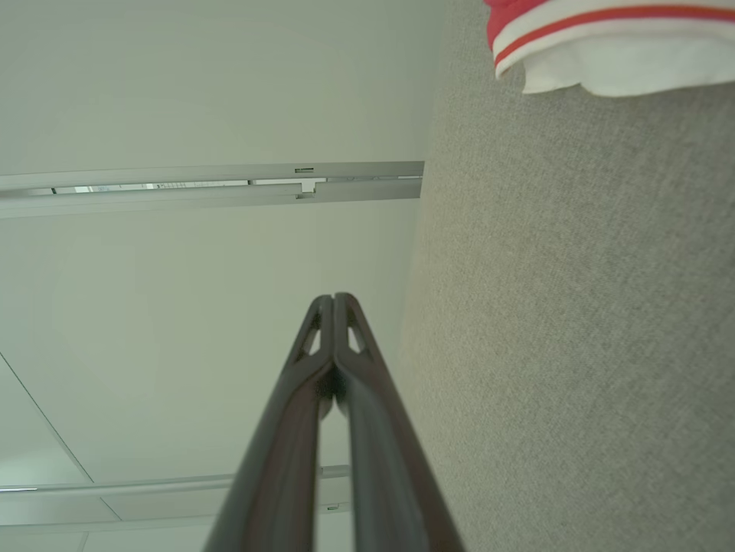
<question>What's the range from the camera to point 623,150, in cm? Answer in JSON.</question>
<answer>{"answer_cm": 16}</answer>
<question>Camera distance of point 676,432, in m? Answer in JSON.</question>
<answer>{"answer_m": 0.14}</answer>
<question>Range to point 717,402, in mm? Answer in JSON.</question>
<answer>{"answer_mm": 130}</answer>
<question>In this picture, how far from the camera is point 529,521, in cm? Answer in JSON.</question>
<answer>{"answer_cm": 23}</answer>
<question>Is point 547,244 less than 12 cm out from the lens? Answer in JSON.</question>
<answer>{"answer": false}</answer>
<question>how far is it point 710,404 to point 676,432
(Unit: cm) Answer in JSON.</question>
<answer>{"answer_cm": 2}</answer>
